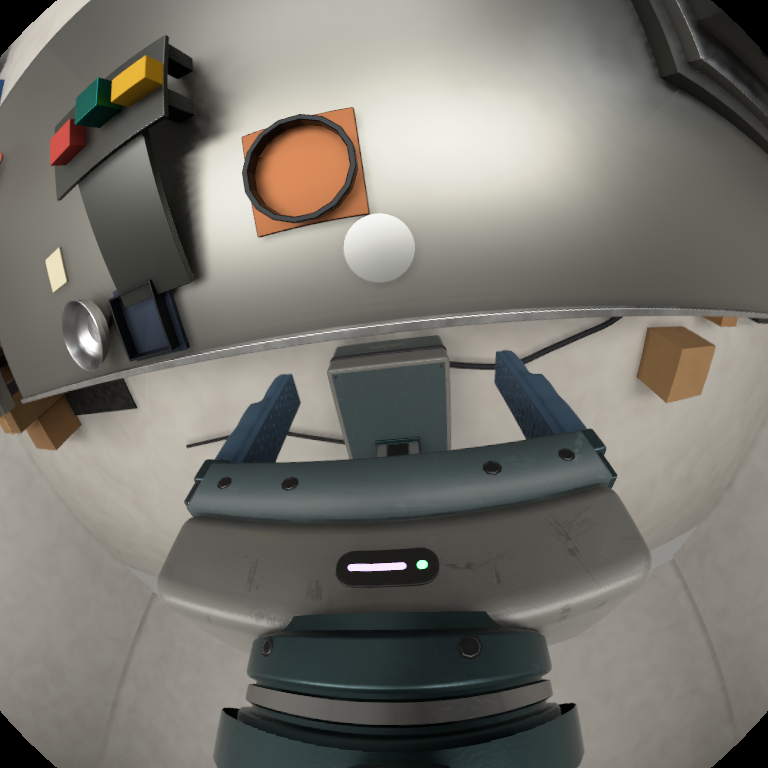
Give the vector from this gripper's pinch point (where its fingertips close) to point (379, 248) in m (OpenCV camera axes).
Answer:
(-0.011, -0.167, 0.192)

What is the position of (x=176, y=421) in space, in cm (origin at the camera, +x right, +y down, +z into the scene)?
(-123.3, 22.3, 150.8)

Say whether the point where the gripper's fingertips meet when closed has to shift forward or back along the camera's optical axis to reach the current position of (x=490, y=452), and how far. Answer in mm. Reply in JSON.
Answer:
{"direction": "back", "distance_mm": 91}

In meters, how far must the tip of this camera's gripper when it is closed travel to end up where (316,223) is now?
0.278

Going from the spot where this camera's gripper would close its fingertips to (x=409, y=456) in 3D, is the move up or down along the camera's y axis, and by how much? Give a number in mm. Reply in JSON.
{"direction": "down", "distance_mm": 22}

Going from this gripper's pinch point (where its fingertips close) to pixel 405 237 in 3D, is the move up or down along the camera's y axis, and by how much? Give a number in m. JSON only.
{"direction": "up", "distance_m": 0.179}

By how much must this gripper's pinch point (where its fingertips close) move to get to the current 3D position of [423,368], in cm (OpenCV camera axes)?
(13.0, -5.0, 87.1)

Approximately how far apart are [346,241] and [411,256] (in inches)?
3.32

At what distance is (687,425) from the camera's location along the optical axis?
4.862ft

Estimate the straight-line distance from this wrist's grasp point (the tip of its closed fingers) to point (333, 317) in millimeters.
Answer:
273

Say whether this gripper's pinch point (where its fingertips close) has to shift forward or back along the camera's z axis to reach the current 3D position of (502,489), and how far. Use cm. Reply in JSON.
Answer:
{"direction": "back", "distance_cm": 10.2}

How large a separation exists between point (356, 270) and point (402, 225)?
0.083 m

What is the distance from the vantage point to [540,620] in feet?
0.120

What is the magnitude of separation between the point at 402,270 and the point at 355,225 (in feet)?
0.274

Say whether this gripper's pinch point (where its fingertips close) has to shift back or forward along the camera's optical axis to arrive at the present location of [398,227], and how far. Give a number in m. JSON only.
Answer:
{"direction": "forward", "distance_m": 0.179}

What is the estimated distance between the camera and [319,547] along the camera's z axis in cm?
5.4

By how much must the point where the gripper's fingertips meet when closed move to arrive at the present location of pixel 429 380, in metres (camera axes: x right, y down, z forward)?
(0.154, -0.009, 0.894)

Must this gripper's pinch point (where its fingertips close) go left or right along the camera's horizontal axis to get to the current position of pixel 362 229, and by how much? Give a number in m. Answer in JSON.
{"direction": "left", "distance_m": 0.032}

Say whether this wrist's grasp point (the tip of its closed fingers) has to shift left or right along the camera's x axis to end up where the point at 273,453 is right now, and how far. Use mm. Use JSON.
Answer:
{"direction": "left", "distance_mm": 55}

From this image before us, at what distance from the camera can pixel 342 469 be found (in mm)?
75
